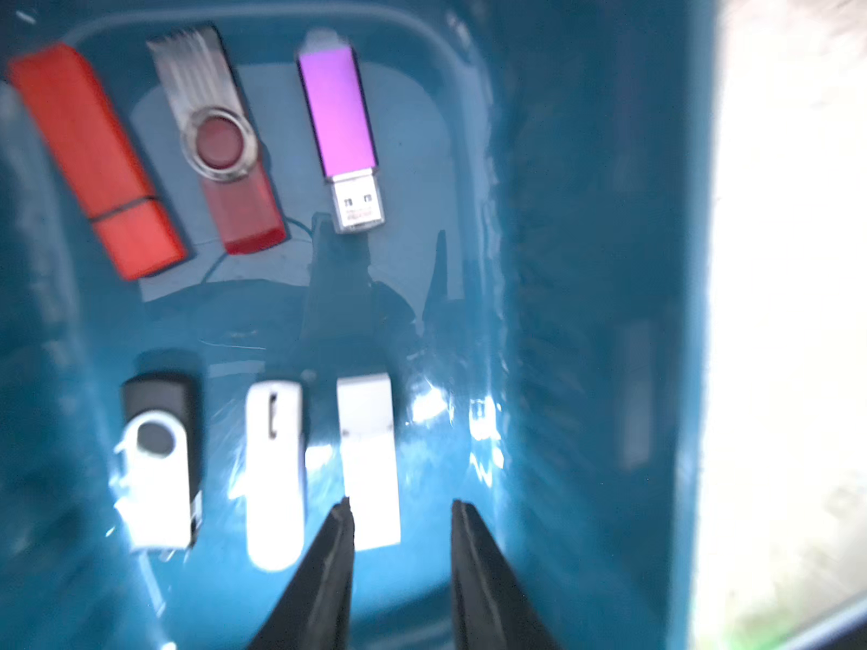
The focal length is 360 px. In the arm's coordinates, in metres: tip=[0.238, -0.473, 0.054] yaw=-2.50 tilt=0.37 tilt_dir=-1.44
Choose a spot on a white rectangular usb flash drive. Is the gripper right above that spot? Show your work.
White rectangular usb flash drive: at (369, 450)
Where the gripper would land: (394, 464)
Error right in the image ~ -0.009 m
Error up in the image ~ 0.005 m
Image right, in the arm's axes = (cos(yaw), sin(yaw)) = (cos(-2.50), sin(-2.50)) = (-0.801, -0.598)
Image up, in the arm's axes = (-sin(yaw), cos(yaw)) = (0.598, -0.801)
Move = error right * image right + error up * image up = -0.009 * (-0.801, -0.598) + 0.005 * (0.598, -0.801) = (0.010, 0.001) m
Goal = tip + move = (0.238, -0.473) + (0.010, 0.001) = (0.248, -0.472) m
Distance to move = sqrt(0.010**2 + 0.001**2) = 0.010 m
Lined up (within 0.02 m)? 0.010 < 0.02, so yes
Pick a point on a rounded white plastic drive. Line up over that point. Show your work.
Rounded white plastic drive: at (275, 472)
Where the gripper would land: (394, 464)
Error right in the image ~ -0.039 m
Error up in the image ~ 0.002 m
Image right, in the arm's axes = (cos(yaw), sin(yaw)) = (cos(-2.50), sin(-2.50)) = (-0.801, -0.598)
Image up, in the arm's axes = (-sin(yaw), cos(yaw)) = (0.598, -0.801)
Move = error right * image right + error up * image up = -0.039 * (-0.801, -0.598) + 0.002 * (0.598, -0.801) = (0.032, 0.022) m
Goal = tip + move = (0.238, -0.473) + (0.032, 0.022) = (0.270, -0.451) m
Distance to move = sqrt(0.032**2 + 0.022**2) = 0.039 m
Lined up already (within 0.02 m)? 0.039 >= 0.02, so no
